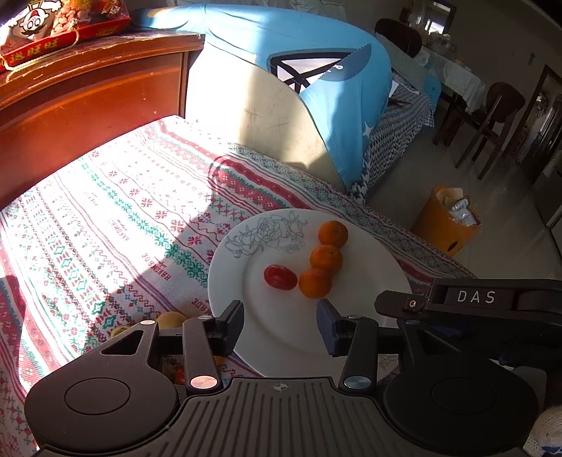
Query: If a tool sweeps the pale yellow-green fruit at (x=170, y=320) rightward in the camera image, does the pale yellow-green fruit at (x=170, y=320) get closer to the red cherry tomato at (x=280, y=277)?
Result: Yes
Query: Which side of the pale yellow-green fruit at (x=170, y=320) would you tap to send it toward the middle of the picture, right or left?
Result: Left
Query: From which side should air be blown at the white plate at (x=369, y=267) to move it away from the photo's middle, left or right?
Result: Left
